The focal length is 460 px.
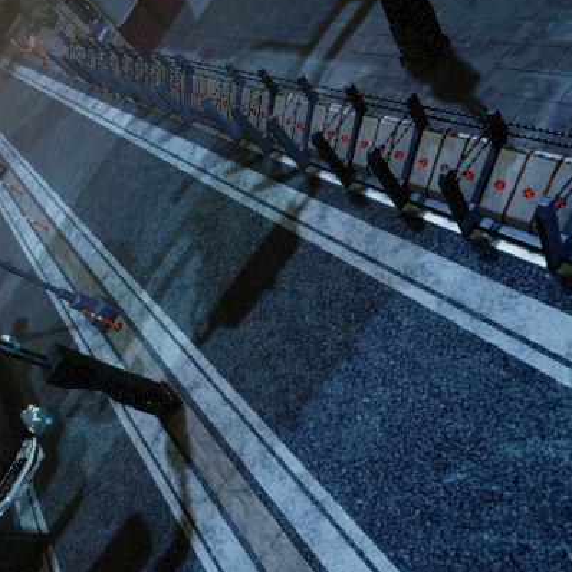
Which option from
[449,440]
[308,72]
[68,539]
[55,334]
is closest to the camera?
[449,440]

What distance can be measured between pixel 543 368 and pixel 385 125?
13.7 ft

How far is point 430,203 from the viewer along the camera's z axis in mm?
7055

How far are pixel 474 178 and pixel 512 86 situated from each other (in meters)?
1.97

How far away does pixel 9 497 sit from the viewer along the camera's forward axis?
7.97 m

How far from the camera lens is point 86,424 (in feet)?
31.0

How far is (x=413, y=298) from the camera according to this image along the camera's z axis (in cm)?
668

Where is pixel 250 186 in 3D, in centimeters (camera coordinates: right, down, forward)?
(-77, -201, 991)

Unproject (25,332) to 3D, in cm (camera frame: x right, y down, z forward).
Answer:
(-770, 140, 1291)

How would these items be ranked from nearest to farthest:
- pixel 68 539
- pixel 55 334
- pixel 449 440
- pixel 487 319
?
pixel 449 440, pixel 487 319, pixel 68 539, pixel 55 334

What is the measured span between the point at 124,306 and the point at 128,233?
225cm

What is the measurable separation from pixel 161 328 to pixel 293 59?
6.66 m

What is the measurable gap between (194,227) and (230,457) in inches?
210

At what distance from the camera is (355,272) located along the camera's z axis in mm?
7427

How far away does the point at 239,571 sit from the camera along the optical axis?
609cm

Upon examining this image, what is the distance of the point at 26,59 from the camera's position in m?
26.3

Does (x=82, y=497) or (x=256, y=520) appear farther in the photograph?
(x=82, y=497)

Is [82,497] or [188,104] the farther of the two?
[188,104]

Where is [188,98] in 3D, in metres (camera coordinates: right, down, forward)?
(-2.48, -4.58, 12.05)

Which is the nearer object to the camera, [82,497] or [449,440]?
[449,440]

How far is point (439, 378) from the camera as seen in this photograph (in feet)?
19.5

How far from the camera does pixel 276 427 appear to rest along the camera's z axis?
6.87 meters

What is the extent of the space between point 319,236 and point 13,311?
11.0m
